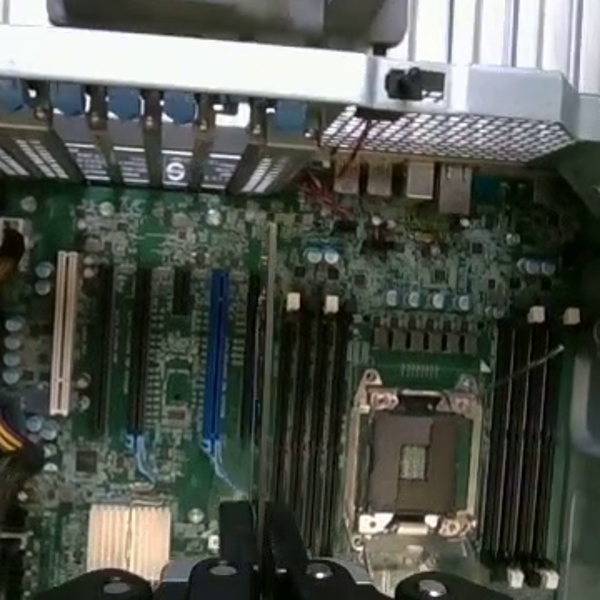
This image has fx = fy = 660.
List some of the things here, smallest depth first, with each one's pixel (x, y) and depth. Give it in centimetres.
1. white PCI slot: [69, 270], 34.4 cm
2. black RAM slot: [182, 297], 35.1 cm
3. black RAM slot: [142, 297], 35.4 cm
4. black RAM slot: [102, 332], 35.4 cm
5. blue PCIe slot: [214, 399], 35.4 cm
6. beige heatsink: [135, 539], 35.6 cm
7. black RAM slot: [289, 329], 36.0 cm
8. black RAM slot: [252, 367], 36.1 cm
9. black RAM slot: [315, 384], 36.2 cm
10. black RAM slot: [540, 335], 36.5 cm
11. CPU socket: [412, 455], 36.8 cm
12. black RAM slot: [554, 370], 36.9 cm
13. black RAM slot: [515, 434], 37.0 cm
14. black RAM slot: [492, 522], 37.2 cm

